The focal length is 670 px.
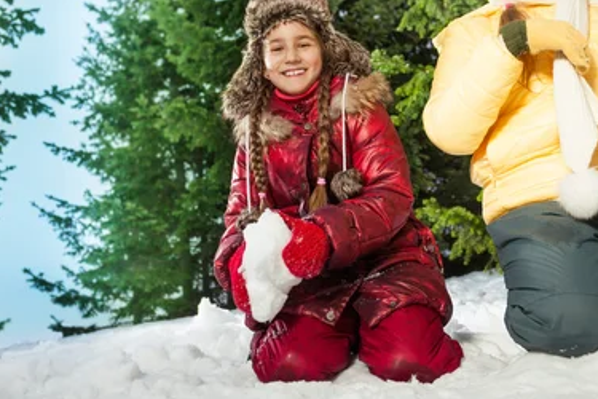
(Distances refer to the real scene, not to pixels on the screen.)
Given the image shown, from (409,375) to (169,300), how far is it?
636 cm

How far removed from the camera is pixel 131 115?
8.84m

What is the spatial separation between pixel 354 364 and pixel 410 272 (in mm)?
475

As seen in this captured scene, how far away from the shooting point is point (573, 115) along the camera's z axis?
246 centimetres

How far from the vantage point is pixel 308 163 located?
10.1 feet

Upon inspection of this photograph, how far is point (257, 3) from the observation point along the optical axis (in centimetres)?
331

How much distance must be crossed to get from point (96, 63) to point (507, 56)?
850 centimetres

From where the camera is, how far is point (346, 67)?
10.5 ft

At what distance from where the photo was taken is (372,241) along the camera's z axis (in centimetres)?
277

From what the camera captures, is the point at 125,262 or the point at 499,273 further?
the point at 125,262

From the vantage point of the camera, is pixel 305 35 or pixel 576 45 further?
pixel 305 35

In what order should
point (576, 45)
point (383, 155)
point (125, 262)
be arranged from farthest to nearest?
1. point (125, 262)
2. point (383, 155)
3. point (576, 45)

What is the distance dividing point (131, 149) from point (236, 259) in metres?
6.05

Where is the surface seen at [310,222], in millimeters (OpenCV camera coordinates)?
(44, 89, 2624)

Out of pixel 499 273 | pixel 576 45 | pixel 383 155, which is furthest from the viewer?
pixel 499 273

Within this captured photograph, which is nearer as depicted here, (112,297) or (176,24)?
(176,24)

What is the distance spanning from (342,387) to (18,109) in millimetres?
7846

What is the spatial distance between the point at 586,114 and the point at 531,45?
325mm

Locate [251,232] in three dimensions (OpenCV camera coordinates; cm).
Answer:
(-18, 12, 254)

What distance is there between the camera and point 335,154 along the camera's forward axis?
10.1 ft

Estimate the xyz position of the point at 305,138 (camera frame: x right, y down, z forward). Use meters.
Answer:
(0.03, -0.28, 3.08)

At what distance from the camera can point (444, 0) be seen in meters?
5.71

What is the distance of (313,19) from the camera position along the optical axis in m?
3.23
